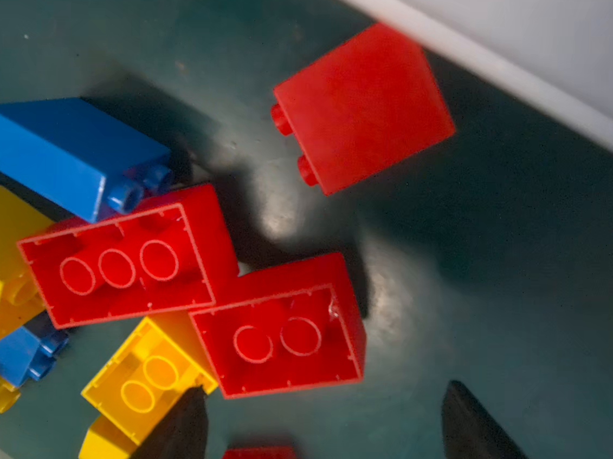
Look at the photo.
Question: If the photo were rotated 180 degrees, which side of the blue lego at <70, 151> would the red lego at <362, 108> be on, left or right?
[A] left [B] right
Answer: [A]

Question: If I exchange the positions of the red lego at <362, 108> and the blue lego at <70, 151>, which way does the red lego at <362, 108> travel in this photo, left or right?
[A] right [B] left
Answer: [B]

